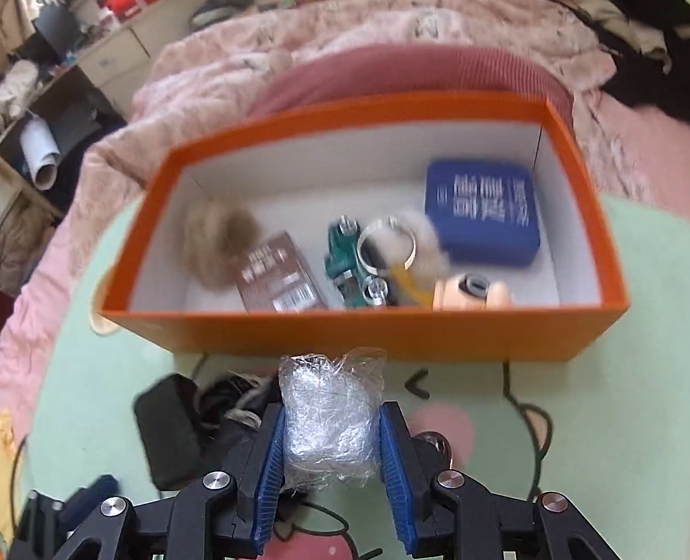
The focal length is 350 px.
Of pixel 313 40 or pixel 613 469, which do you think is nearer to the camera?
pixel 613 469

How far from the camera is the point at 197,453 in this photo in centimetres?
14.1

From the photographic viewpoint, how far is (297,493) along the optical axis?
0.15 metres

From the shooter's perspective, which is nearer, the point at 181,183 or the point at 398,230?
the point at 398,230

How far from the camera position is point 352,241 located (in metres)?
0.18

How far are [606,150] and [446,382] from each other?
521 millimetres

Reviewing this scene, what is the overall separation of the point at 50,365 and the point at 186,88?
1.991 ft

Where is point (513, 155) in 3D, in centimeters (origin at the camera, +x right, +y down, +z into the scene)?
(10.1, -7.7, 18.4)

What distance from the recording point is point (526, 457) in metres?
0.13

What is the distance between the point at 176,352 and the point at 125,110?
150.8 cm

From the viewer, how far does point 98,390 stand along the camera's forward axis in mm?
210

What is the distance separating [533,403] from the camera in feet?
0.48

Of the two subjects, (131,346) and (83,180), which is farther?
(83,180)

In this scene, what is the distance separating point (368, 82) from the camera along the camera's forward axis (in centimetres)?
23.8

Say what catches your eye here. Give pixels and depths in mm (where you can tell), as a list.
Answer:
- crumpled clear plastic wad (330, 421)
- orange box (367, 330): 133 mm

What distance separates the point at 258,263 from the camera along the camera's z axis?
19.7 centimetres

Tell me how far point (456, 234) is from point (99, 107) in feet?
5.63

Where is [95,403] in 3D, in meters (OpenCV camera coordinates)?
(-0.190, 0.088, 0.204)
